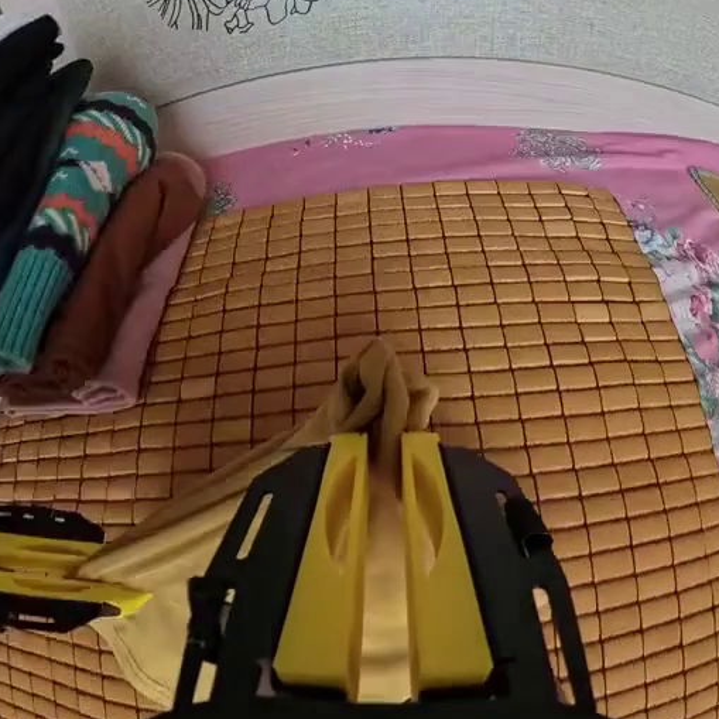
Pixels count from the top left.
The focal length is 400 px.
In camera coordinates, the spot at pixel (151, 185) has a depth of 13 in.
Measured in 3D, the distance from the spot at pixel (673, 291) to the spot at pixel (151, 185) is 20 in.
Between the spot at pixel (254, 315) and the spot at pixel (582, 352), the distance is 11 in.
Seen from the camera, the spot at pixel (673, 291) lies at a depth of 12 in.
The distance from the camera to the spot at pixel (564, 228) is 14 in.
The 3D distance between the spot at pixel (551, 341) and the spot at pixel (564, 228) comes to 5 in.
